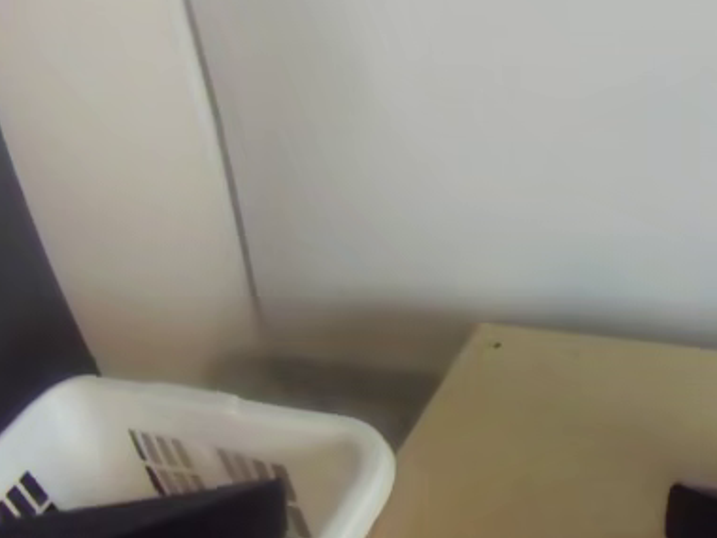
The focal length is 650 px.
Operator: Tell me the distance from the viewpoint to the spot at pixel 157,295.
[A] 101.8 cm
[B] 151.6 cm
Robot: [A] 101.8 cm
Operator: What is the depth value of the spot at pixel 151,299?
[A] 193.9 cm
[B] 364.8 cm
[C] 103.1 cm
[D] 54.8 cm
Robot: [C] 103.1 cm
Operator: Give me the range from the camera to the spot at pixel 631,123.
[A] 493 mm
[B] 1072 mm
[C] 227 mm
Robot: [A] 493 mm
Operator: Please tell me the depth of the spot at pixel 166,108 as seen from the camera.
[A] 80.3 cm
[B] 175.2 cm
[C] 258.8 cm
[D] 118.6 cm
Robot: [A] 80.3 cm
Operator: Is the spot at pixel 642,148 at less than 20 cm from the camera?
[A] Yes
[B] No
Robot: [B] No
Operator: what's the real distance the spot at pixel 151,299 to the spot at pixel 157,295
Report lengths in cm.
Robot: 1.9 cm.
